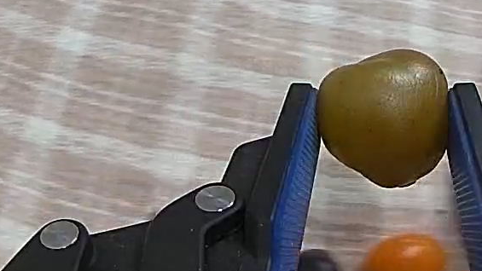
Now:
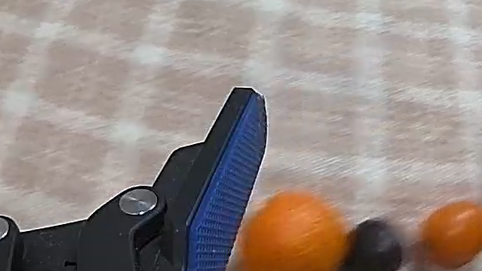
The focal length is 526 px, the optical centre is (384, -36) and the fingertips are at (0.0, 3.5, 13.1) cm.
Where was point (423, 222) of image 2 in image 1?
[367, 254]
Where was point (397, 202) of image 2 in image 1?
[339, 228]
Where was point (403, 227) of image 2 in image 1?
[344, 259]
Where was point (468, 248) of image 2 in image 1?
out of view
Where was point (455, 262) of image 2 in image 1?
out of view
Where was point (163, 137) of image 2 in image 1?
[81, 137]
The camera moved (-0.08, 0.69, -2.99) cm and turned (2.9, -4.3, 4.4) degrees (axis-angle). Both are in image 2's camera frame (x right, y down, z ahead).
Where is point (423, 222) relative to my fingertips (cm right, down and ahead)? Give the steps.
Match in image 1: (367, 254)
Lens distortion: too large to triangulate
Estimated depth ≈ 17.9 cm
Right of the camera ≈ 1.5 cm
Down from the camera ≈ 9.7 cm
Offset = (right, down, depth) - fingertips = (1.5, 9.7, 17.9) - (0.0, 3.5, 13.1) = (1.5, 6.2, 4.8) cm
Would closing now pinch that exact spot? no
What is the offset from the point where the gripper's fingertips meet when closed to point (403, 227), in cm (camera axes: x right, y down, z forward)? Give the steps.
Match in image 1: (344, 259)
Lens distortion: too large to triangulate
Estimated depth ≈ 18.5 cm
Right of the camera ≈ 0.7 cm
Down from the camera ≈ 10.2 cm
Offset = (right, down, depth) - fingertips = (0.7, 10.2, 18.5) - (0.0, 3.5, 13.1) = (0.7, 6.7, 5.4) cm
Would closing now pinch that exact spot? no
